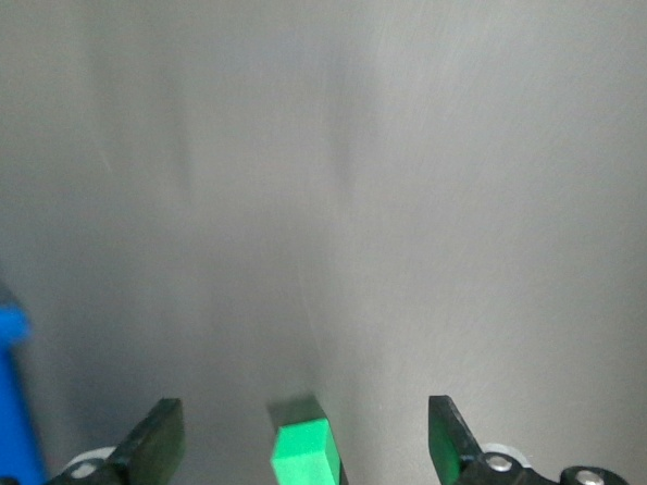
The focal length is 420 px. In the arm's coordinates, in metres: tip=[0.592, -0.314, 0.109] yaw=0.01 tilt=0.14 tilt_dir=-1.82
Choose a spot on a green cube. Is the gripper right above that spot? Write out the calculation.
Green cube: pixel (306, 464)
Going straight down, the gripper lands at: (324, 321)
Error right in the image ~ -0.011 m
Error up in the image ~ -0.081 m
Image right, in the arm's axes = (cos(yaw), sin(yaw)) = (cos(0.01), sin(0.01)) = (1.000, 0.010)
Image up, in the arm's axes = (-sin(yaw), cos(yaw)) = (-0.010, 1.000)
Move = error right * image right + error up * image up = -0.011 * (1.000, 0.010) + (-0.081) * (-0.010, 1.000) = (-0.010, -0.081) m
Goal = tip + move = (0.592, -0.314) + (-0.010, -0.081) = (0.582, -0.395) m
Distance to move = sqrt((-0.010)**2 + (-0.081)**2) = 0.082 m
Lined up (within 0.02 m)? 0.082 >= 0.02, so no
